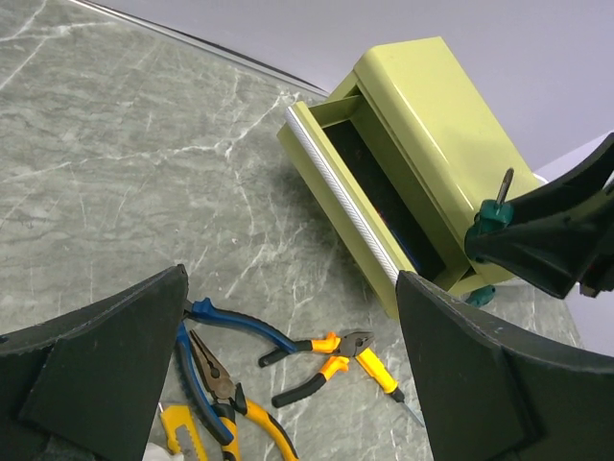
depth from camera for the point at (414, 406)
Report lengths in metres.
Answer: From the viewpoint of this photo, the point at (414, 406) is 0.462 metres away.
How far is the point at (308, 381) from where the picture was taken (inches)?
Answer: The point at (308, 381) has a depth from the camera of 15.5 inches.
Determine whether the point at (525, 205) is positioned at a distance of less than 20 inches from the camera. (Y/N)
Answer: Y
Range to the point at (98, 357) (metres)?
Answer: The camera is separated from the point at (98, 357) by 0.087 metres.
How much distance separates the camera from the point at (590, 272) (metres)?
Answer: The distance between the lens and the point at (590, 272) is 0.272 metres.
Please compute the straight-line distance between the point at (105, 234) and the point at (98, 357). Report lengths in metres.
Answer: The actual distance between the point at (105, 234) and the point at (98, 357) is close to 0.292 metres.
